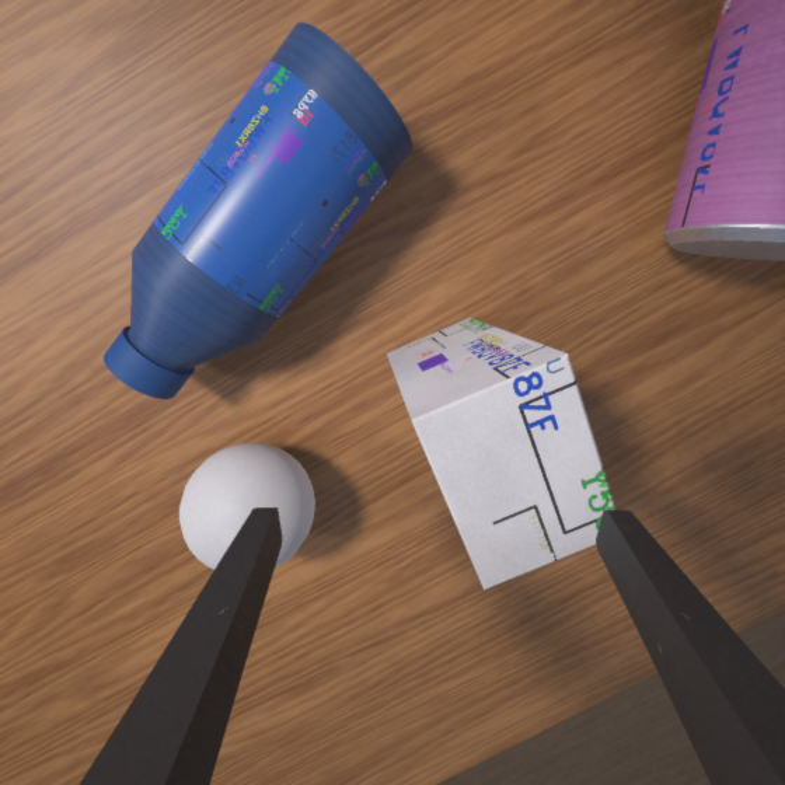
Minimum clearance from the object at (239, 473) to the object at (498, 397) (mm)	54
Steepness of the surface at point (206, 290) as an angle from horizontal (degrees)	13
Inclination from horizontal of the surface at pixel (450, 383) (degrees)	90
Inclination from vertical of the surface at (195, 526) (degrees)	54
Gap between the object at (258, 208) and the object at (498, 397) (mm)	47
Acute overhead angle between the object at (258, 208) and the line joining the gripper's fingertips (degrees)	49
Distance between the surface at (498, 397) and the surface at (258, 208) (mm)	98
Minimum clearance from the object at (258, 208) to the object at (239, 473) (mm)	30
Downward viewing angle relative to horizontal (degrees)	75
